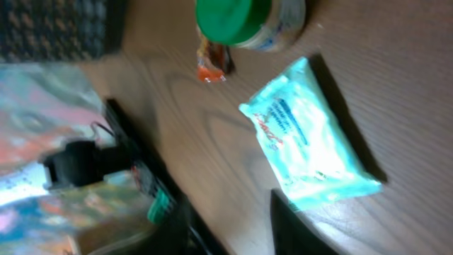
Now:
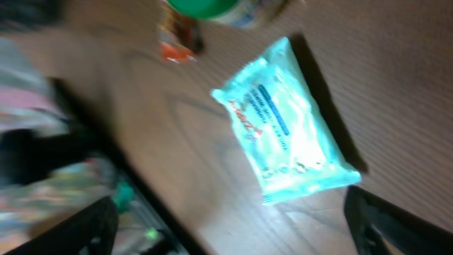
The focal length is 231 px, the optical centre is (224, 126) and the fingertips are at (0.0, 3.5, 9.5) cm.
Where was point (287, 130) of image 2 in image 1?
[306, 140]
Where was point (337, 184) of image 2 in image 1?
[358, 193]
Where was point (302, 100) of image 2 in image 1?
[320, 112]
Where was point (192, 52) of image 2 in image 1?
[224, 72]
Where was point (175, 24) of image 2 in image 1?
[210, 50]
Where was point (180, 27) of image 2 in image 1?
[215, 52]
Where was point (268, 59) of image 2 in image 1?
[289, 76]
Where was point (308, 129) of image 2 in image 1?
[326, 139]
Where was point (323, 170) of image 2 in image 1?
[342, 178]
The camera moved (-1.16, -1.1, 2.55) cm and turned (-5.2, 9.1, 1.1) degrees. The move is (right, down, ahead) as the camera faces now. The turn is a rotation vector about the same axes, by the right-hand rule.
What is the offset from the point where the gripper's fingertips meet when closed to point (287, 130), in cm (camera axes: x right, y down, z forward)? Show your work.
Match in image 1: (306, 140)
Lens distortion: small
Corrected for the turn = (306, 140) rotated by (5.2, -9.1, -1.1) degrees = (267, 118)
Shift in x = 267 - 287 = -20 px
Pixels from centre = 267 - 224 = 43 px
Depth = (focal length * move right - pixels from centre * move ahead) / shift = (231 * (-1.16) - 43 * 2.55) / (-20) = (-267.96 - 109.65) / (-20) = -377.61 / (-20) = 18.9 cm
Right of the camera = (x - centre x) * depth / focal length = (287 - 224) * 18.9 / 231 = 5.2 cm
Down from the camera = (y - centre y) * depth / focal length = (130 - 126) * 18.9 / 231 = 0.3 cm
From the fingertips = (right, down, depth) - fingertips = (5.2, 0.3, 18.9) - (0.0, 3.5, 9.5) = (5.2, -3.2, 9.4) cm
Is that point where the fingertips would close? no
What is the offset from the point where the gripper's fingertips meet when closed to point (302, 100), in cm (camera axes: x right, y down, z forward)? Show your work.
Match in image 1: (320, 112)
Lens distortion: small
Corrected for the turn = (320, 112) rotated by (5.2, -9.1, -1.1) degrees = (280, 91)
Shift in x = 280 - 302 = -22 px
Pixels from centre = 280 - 224 = 56 px
Depth = (focal length * move right - pixels from centre * move ahead) / shift = (231 * (-1.16) - 56 * 2.55) / (-22) = (-267.96 - 142.8) / (-22) = -410.76 / (-22) = 18.7 cm
Right of the camera = (x - centre x) * depth / focal length = (302 - 224) * 18.7 / 231 = 6.3 cm
Down from the camera = (y - centre y) * depth / focal length = (100 - 126) * 18.7 / 231 = -2.1 cm
From the fingertips = (right, down, depth) - fingertips = (6.3, -2.1, 18.7) - (0.0, 3.5, 9.5) = (6.3, -5.6, 9.2) cm
Is that point where the fingertips would close? no
